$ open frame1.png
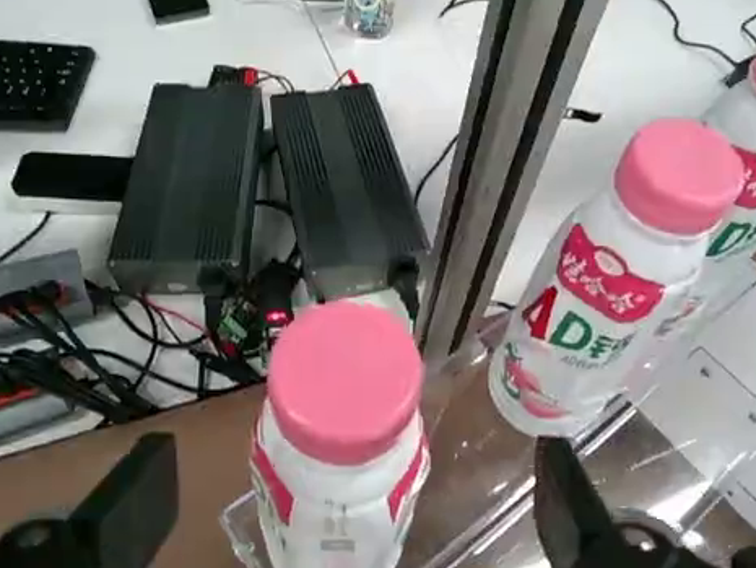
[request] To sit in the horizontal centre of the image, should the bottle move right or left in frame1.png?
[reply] left
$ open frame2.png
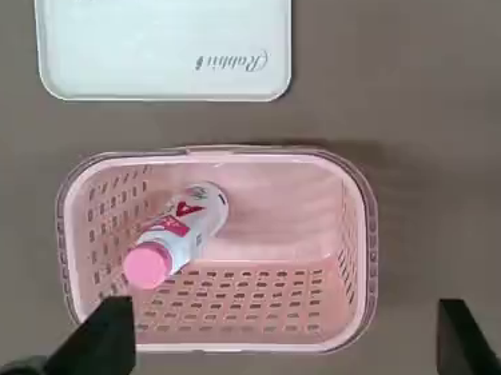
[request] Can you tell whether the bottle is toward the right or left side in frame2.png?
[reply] left
